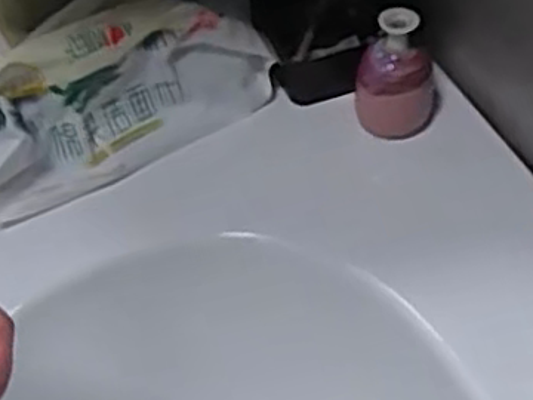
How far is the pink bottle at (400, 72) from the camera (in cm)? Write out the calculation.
Opposite edges: (395, 6), (395, 140)
True size ≈ 9.6 cm
Apparent size = 140 - 6 = 134 px
Focal length ≈ 930 px
Distance from the camera = focal length × true size / apparent size = 930 × 9.6 / 134 = 66.6 cm
